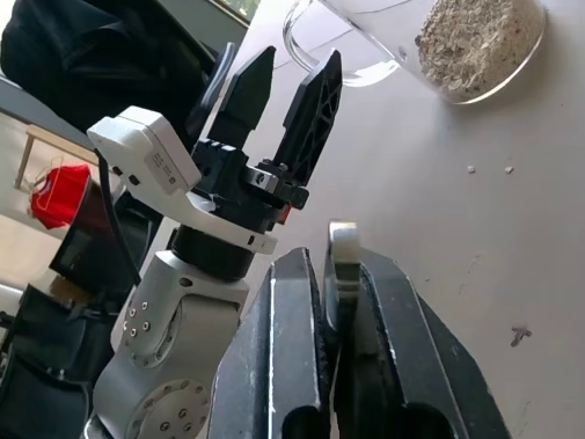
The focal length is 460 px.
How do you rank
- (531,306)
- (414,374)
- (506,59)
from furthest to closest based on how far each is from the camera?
(506,59) > (531,306) > (414,374)

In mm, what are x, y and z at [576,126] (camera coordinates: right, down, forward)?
(112, -36, 184)

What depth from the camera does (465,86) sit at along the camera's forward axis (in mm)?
230

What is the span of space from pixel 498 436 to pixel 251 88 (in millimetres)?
232

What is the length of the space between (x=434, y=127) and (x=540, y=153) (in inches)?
2.65

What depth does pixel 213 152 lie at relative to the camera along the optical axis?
0.772ft

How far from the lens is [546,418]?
150 mm

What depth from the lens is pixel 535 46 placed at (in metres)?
0.211

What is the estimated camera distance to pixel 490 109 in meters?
0.224

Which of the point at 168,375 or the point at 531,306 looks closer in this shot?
the point at 531,306

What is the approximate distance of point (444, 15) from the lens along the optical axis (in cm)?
20.6

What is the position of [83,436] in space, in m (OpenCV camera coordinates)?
(-0.115, 0.119, 0.243)

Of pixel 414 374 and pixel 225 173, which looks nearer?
pixel 414 374

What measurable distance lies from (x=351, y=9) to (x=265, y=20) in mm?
415

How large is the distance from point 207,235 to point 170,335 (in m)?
0.053

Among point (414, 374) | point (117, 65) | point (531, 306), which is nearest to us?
point (414, 374)

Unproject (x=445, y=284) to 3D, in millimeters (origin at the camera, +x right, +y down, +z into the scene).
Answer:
(68, 29, 207)

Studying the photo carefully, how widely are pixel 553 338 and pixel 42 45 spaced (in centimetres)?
110.0

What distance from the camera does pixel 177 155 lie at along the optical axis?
0.659 ft

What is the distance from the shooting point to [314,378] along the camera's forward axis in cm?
6.1

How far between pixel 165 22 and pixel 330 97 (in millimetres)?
887

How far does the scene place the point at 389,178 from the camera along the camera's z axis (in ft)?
0.869
